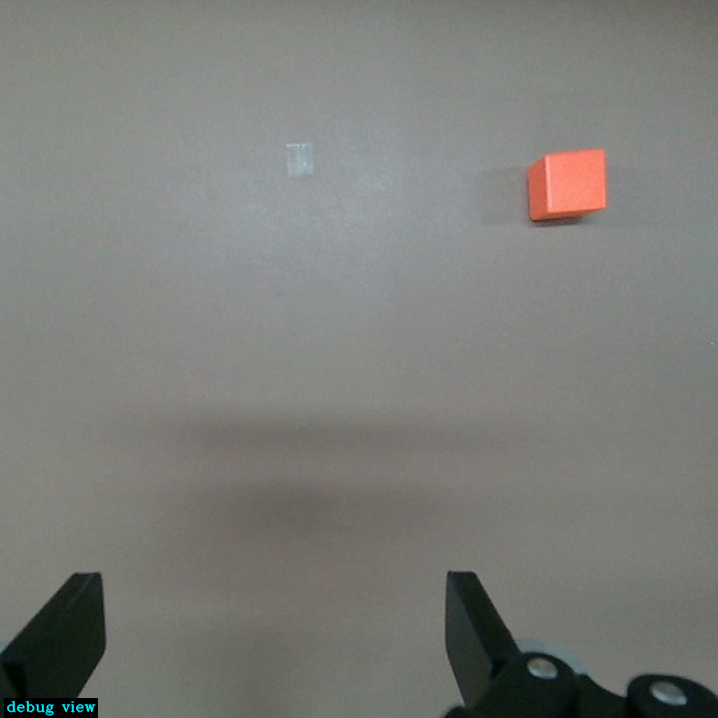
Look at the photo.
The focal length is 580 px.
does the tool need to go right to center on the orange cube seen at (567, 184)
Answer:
yep
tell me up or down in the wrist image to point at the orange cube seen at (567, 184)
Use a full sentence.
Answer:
Per the wrist feed, pointing the jaws at the orange cube seen at (567, 184) needs a move up.
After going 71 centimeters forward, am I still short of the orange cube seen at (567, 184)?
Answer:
nope
